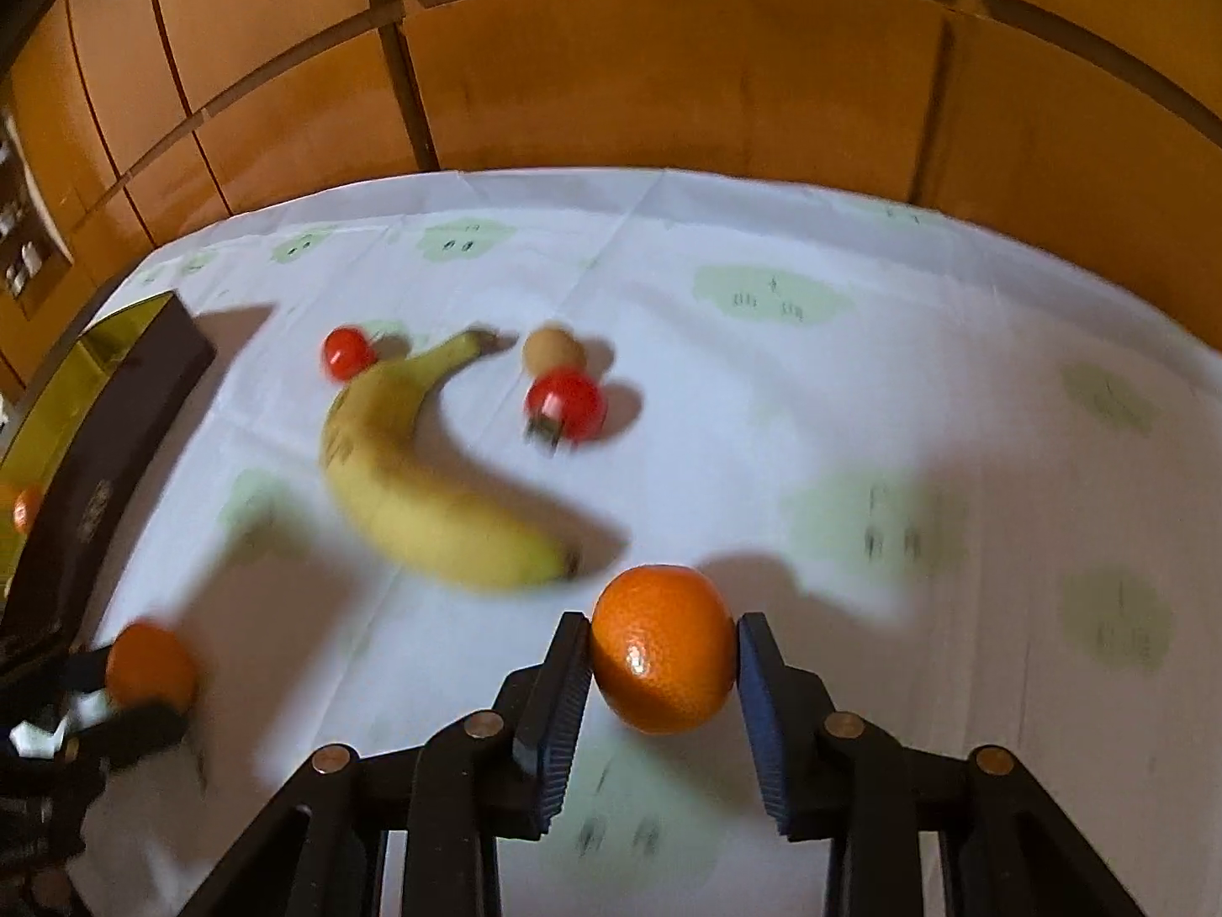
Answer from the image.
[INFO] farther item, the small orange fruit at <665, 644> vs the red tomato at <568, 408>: the red tomato
